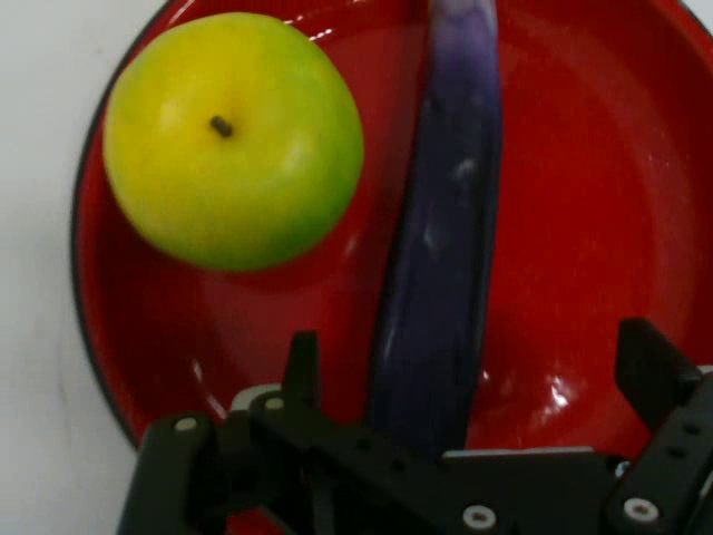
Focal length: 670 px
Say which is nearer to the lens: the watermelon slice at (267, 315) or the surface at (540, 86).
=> can't see any watermelon slice
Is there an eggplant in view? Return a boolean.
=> true
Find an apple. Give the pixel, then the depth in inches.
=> (234, 138), 8 inches
